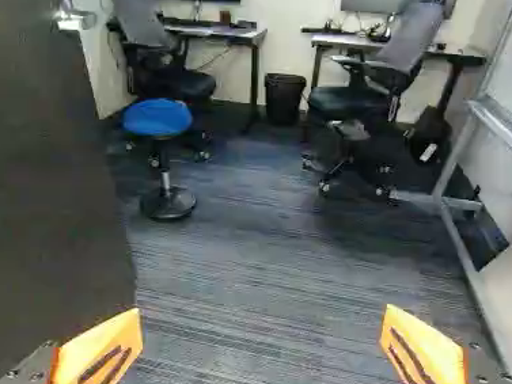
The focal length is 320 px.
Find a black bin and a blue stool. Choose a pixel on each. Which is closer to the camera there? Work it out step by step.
Black bin: pixel (283, 88), depth ≈ 286.7 cm
Blue stool: pixel (159, 120), depth ≈ 148.9 cm
Comparison: 148.9 < 286.7
Closer to the camera: blue stool
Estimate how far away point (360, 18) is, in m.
2.620
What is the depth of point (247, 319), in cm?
131.2
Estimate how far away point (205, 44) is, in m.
3.025
